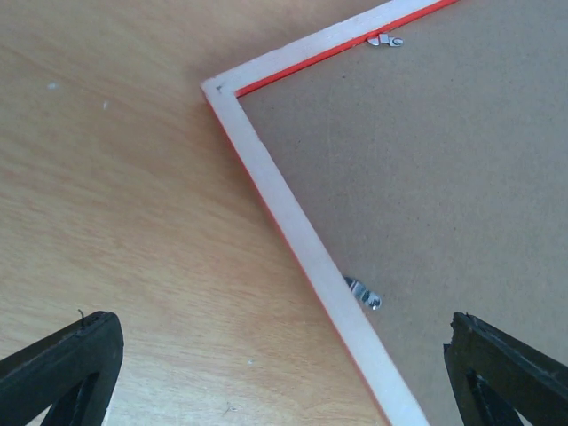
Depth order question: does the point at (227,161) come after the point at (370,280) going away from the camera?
yep
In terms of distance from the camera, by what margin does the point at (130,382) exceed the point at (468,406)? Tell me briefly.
About 107mm further away.
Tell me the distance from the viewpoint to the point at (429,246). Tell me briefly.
It's about 197mm away.
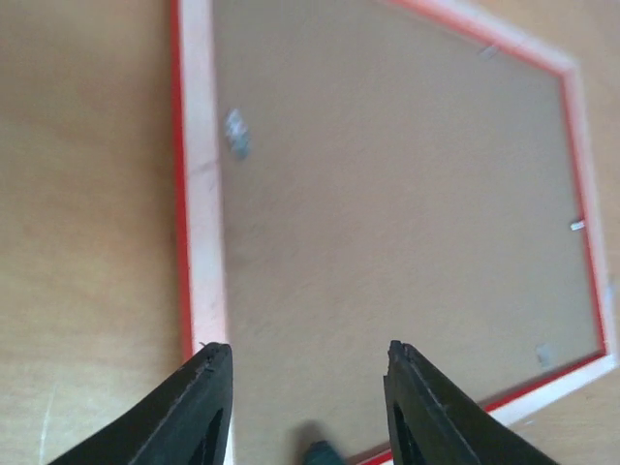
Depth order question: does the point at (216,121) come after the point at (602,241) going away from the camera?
nope
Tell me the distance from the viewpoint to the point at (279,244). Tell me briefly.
It's about 240mm away.
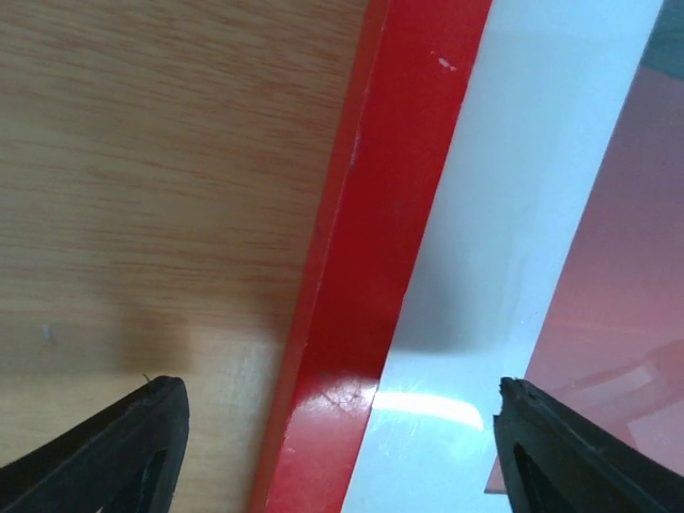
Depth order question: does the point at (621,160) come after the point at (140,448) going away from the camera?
yep
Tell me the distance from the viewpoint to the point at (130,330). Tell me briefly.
It's about 103mm away.
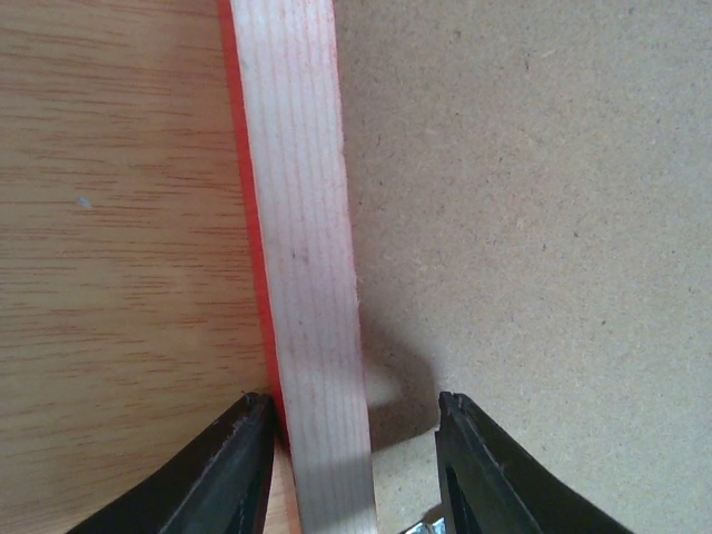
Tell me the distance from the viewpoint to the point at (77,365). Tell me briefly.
It's about 82mm away.
